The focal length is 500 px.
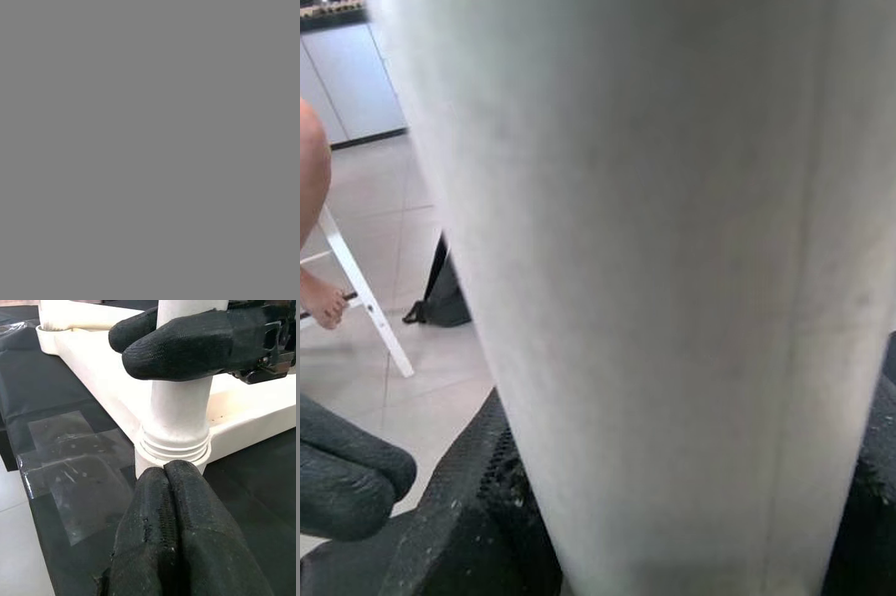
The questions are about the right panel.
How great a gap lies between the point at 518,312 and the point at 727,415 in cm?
2.4

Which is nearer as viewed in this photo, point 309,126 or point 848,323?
point 848,323

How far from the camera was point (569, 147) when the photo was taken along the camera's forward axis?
0.039m

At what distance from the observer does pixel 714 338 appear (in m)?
0.046

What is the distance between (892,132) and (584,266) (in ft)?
0.092

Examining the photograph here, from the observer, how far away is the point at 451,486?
0.063 metres

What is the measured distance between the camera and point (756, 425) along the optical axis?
0.168 feet

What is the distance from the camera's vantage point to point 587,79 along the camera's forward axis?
0.037m

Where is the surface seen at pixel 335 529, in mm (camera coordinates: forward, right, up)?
(135, -69, -61)

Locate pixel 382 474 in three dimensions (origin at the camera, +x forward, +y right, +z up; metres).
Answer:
(0.150, -0.063, -0.052)

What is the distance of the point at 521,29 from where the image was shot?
36mm

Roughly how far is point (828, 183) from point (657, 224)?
15 mm

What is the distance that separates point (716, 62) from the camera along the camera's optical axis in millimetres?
36

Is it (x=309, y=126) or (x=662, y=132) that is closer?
(x=662, y=132)

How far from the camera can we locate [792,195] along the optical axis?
4.0cm

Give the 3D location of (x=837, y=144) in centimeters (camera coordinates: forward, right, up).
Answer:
(3.8, 1.9, 1.2)

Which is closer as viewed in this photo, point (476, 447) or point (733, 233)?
point (733, 233)

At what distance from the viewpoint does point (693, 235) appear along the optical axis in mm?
41

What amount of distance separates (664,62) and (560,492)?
0.146 feet

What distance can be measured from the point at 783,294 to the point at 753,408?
0.043 ft

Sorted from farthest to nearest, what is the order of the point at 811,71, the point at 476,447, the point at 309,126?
the point at 309,126, the point at 476,447, the point at 811,71

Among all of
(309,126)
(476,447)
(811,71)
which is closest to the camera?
(811,71)
